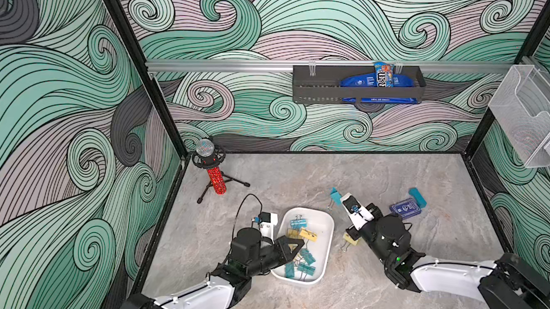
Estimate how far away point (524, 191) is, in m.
0.964
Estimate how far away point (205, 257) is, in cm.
93.7
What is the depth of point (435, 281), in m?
0.591
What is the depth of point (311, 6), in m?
0.856
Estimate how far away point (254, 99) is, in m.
1.089
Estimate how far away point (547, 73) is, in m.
0.858
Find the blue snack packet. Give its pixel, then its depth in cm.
(384, 71), 92.1 cm
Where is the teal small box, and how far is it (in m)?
(420, 201), 1.066 m
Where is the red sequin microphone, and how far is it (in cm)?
(208, 156), 87.6 cm
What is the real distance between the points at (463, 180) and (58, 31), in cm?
128.8
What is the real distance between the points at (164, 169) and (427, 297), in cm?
100.0
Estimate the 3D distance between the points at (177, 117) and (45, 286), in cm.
68.7
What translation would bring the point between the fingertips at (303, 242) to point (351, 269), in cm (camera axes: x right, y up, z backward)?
14.3, -9.5, -7.2
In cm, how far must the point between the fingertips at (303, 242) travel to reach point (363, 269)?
21.7
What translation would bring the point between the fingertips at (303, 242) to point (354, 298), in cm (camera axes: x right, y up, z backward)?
14.7, -16.2, -1.5
